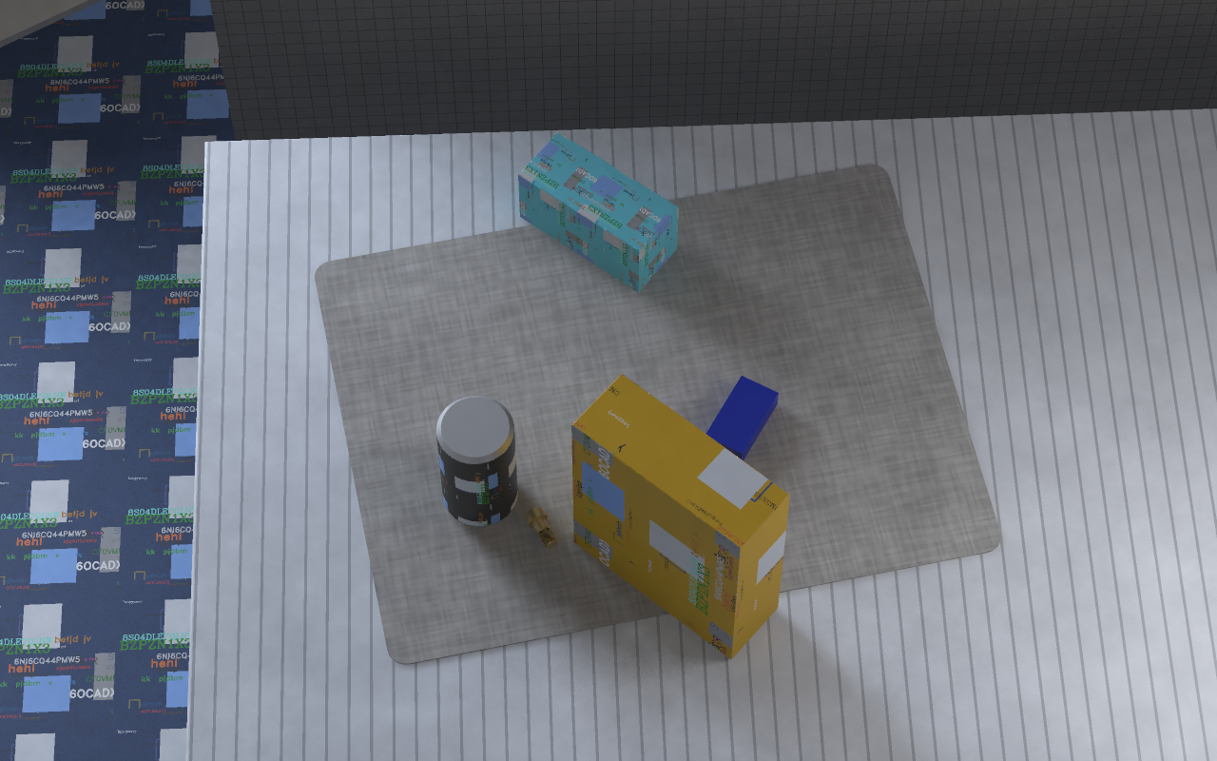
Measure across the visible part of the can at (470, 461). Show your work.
True size ≈ 6.4 cm
Edge pixels: (439, 464), (515, 458)
Size in the image = sqrt((515 - 439)^2 + (464 - 458)^2) = 76 px
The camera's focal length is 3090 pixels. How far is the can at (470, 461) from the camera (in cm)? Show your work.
Depth = focal length * true size / size in the image = 3090 * 6.4 / 76 = 260.2 cm
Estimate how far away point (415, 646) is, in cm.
263.6
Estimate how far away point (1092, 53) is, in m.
3.223
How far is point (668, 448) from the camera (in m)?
2.496
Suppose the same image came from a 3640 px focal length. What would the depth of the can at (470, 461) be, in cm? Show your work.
Depth = focal length * true size / size in the image = 3640 * 6.4 / 76 = 306.5 cm
